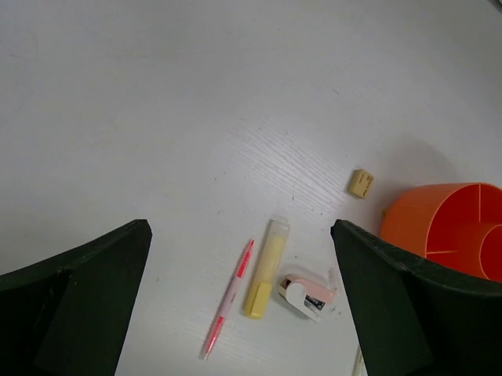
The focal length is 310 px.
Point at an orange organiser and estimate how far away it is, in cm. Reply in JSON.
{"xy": [447, 223], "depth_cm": 35.5}
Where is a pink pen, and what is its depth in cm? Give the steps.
Pixel: (234, 286)
Edges: (203, 357), (254, 241)
Apparent span = √((254 − 203)² + (357 − 241)²) = 127 px
True span ≈ 14.5 cm
Distance = focal length × true span ÷ apparent span = 310 × 14.5 ÷ 127 = 35.4 cm
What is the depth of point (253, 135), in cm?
36.4
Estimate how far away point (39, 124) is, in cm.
30.4
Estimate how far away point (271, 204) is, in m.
0.37
